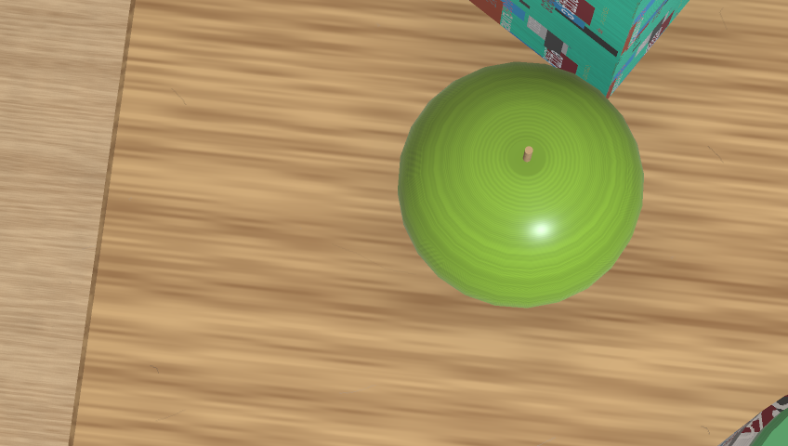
Seen from the camera, pixel 557,80 lies at a depth of 72 cm.
The z-distance from the camera to pixel 410,163 is 72 cm.
Looking at pixel 27,19 and pixel 637,164, the one further back is pixel 27,19.
Along the camera's viewing axis, pixel 365,135 is 78 cm out.
